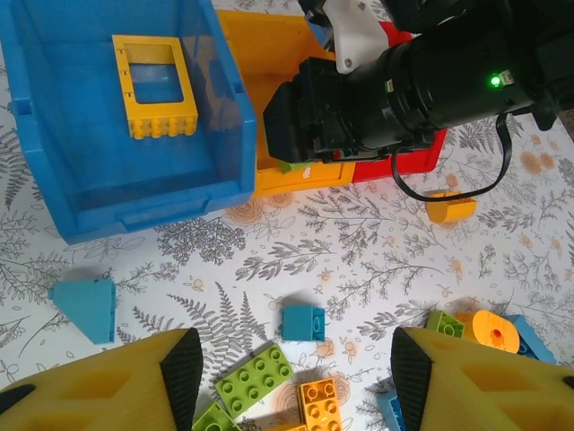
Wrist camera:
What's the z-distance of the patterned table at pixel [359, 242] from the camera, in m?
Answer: 0.390
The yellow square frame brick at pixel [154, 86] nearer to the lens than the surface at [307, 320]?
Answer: No
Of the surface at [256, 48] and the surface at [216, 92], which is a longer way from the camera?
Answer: surface at [256, 48]
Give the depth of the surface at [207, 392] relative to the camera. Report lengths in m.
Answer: 0.292
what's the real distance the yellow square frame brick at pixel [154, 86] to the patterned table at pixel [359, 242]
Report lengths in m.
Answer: 0.277
